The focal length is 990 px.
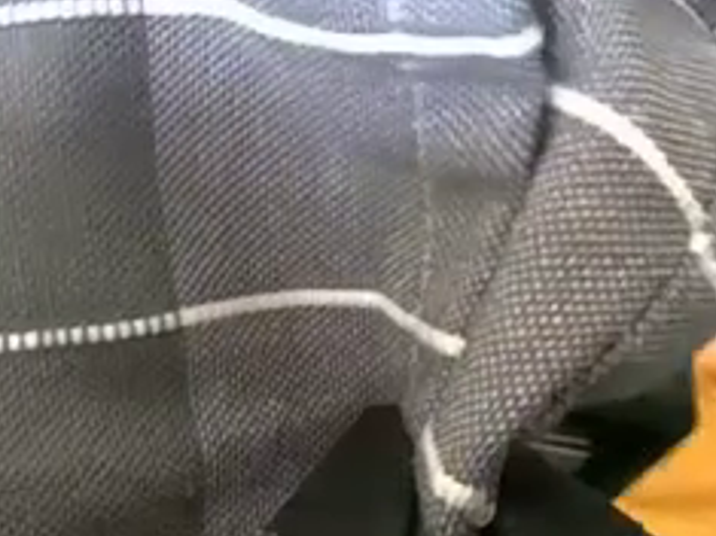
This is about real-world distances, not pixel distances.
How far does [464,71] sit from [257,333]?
36 mm

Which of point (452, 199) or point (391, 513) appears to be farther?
point (452, 199)

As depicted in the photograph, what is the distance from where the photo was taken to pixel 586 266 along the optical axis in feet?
0.297

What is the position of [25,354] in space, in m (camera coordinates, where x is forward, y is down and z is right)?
(0.105, 0.009, -0.036)

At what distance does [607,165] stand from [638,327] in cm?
1.5

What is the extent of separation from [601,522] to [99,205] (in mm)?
62

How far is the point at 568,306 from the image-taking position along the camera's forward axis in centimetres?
9.0

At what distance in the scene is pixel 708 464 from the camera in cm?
57.4

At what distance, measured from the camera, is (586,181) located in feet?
0.306

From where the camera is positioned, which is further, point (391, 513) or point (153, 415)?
point (153, 415)

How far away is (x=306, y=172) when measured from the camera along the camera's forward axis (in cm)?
10.7

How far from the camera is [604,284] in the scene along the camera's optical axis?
0.296 feet

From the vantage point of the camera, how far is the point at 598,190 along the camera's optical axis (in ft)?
0.305

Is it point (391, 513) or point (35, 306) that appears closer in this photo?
point (391, 513)

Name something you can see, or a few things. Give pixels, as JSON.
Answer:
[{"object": "checked towel", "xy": [428, 427]}]

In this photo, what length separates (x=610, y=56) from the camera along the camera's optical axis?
98 millimetres

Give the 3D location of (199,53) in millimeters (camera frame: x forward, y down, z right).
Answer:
(108, -23, -17)
